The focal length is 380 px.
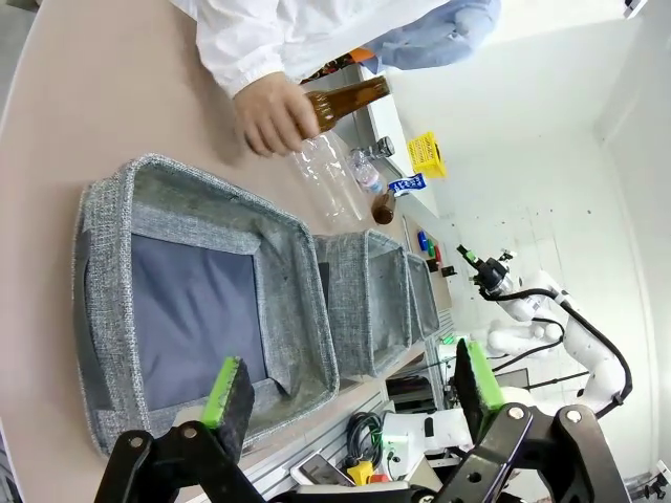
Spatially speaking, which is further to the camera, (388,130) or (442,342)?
(442,342)

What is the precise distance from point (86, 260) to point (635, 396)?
13.864 ft

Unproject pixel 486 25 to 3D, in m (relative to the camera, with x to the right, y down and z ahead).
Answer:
(0.487, -0.744, 0.989)

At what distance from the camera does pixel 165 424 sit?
283 mm

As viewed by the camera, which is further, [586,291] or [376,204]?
[586,291]

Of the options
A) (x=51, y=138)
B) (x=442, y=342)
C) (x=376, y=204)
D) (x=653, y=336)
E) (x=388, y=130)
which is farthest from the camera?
(x=653, y=336)

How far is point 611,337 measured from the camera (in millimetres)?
2854

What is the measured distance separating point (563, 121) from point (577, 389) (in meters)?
2.516

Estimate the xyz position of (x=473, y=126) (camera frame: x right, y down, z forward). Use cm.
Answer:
(118.8, -112.8, 298.4)

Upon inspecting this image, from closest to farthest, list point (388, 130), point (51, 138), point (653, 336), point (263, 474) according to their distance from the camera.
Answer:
point (51, 138), point (263, 474), point (388, 130), point (653, 336)

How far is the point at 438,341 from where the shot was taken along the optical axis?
87.65 inches

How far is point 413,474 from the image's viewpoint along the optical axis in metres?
1.075

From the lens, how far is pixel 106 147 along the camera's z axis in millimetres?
297

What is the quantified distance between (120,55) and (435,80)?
2440 millimetres

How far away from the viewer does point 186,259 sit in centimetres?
36.7

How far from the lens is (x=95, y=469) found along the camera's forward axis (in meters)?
0.215

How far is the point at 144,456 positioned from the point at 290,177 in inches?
22.62

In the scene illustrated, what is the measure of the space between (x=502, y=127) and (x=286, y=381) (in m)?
3.227

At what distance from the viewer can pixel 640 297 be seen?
8.961 feet

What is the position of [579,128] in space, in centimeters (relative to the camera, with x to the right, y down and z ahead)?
(230.2, -121.8, 291.2)

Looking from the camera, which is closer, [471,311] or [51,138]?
[51,138]

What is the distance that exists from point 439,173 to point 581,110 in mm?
1605

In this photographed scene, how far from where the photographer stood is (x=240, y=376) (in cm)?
12.3
